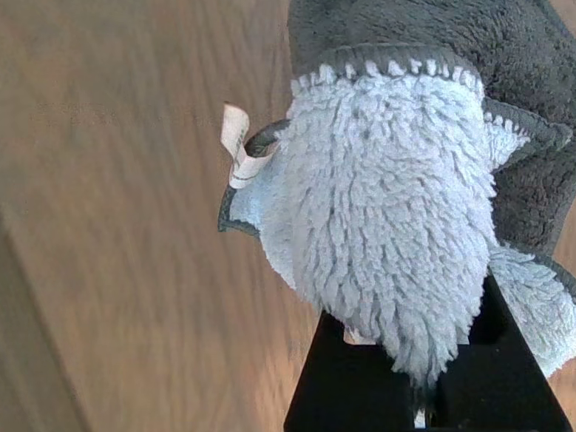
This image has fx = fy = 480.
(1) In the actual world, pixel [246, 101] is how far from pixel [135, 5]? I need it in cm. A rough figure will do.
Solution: 6 centimeters.
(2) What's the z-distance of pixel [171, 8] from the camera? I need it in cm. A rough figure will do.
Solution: 23 centimeters.
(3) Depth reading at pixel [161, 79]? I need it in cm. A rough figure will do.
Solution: 25 centimeters.
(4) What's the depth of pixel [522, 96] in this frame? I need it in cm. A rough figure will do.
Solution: 12 centimeters.
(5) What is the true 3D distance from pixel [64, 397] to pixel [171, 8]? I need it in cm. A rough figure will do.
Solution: 27 centimeters.
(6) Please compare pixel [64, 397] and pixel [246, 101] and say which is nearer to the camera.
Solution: Pixel [246, 101].
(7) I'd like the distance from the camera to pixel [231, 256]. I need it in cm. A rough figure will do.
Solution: 28 centimeters.
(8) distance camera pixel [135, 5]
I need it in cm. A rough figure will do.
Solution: 23 centimeters.
